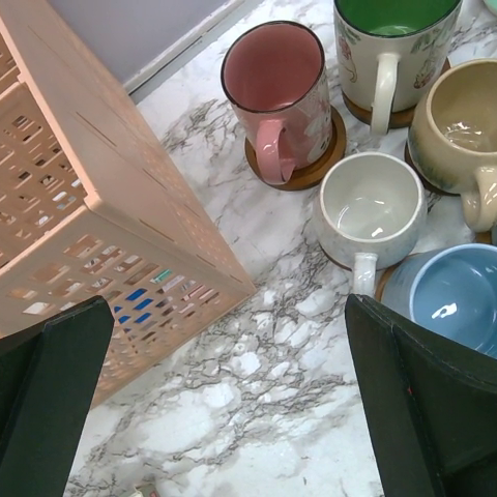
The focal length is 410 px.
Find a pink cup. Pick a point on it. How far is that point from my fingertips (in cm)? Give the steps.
Where the fingertips would meet: pixel (227, 304), depth ≈ 14.9 cm
Pink cup: pixel (274, 67), depth ≈ 36.1 cm
Ahead = object depth - fingertip depth = 36.1 - 14.9 = 21.2 cm
Right of the fingertips ≈ 3.2 cm
Down from the fingertips ≈ -18.5 cm
Straight-line distance = √(ahead² + right² + down²) = √(21.2² + 3.2² + (-18.5)²) = 28.3 cm
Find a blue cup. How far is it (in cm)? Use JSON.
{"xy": [472, 292], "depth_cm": 35.7}
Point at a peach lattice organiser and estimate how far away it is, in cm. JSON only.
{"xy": [26, 194], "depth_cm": 25.1}
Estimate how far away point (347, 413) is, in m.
0.37
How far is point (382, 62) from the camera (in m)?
0.33
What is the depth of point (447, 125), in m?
0.38
